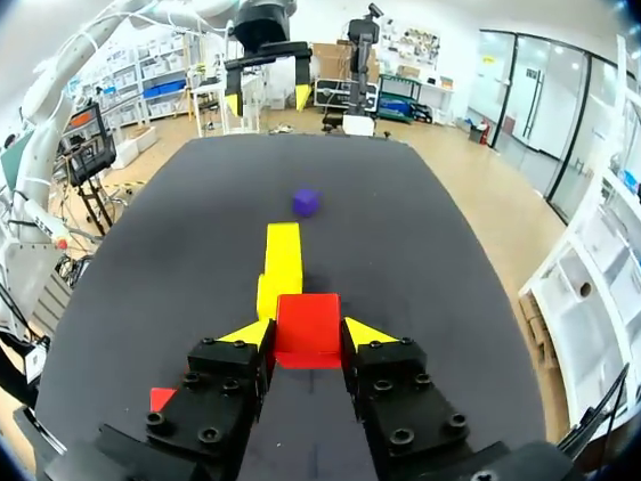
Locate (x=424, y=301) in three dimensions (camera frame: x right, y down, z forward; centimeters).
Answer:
(13.2, 7.8, 27.9)

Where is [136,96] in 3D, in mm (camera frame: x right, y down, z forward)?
(-2526, -1965, 2124)

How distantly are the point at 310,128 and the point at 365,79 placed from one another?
1082 mm

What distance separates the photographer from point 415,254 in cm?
33.7

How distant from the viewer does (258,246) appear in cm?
33.1

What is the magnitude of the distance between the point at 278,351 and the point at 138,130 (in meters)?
3.711

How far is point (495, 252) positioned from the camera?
4.767 ft

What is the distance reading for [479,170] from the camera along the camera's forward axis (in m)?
2.443

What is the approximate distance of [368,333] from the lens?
0.313ft

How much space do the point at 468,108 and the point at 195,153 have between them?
17.036 feet

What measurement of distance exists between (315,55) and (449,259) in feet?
12.496

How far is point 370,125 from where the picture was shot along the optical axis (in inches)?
89.52

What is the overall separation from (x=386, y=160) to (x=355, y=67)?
209.0cm

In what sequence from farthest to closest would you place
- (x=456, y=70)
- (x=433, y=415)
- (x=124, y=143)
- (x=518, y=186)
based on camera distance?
(x=456, y=70) > (x=518, y=186) > (x=124, y=143) > (x=433, y=415)

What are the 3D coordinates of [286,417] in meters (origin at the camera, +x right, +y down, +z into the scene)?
(-0.030, 0.165, 0.178)

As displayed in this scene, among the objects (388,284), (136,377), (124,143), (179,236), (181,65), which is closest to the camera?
(136,377)

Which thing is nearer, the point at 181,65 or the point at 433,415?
the point at 433,415

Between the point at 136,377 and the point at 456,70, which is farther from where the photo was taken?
the point at 456,70

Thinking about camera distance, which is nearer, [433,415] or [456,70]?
[433,415]

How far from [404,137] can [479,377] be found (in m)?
3.281

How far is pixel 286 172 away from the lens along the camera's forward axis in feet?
1.576

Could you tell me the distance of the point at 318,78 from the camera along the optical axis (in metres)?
3.048

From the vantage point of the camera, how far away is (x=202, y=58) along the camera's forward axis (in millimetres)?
2816
